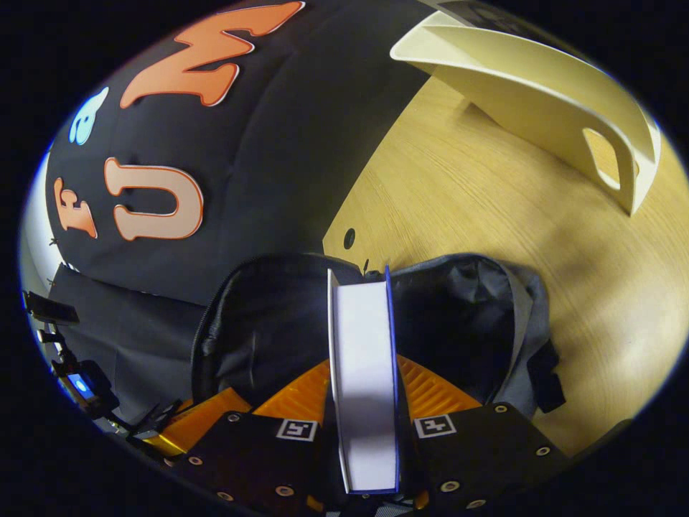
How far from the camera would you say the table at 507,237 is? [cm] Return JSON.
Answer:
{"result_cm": 20.9}
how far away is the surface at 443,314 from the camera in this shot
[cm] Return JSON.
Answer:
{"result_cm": 24.2}
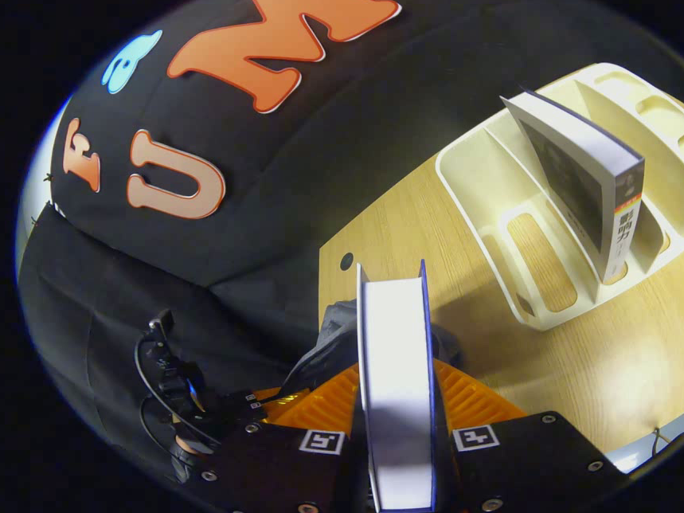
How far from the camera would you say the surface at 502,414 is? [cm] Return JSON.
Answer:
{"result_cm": 6.6}
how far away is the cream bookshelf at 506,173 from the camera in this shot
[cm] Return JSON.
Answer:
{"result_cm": 28.9}
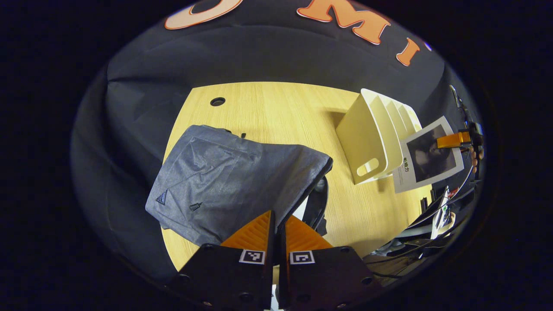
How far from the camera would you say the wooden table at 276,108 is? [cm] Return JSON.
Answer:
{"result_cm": 45.4}
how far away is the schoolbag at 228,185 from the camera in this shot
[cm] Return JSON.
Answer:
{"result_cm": 28.1}
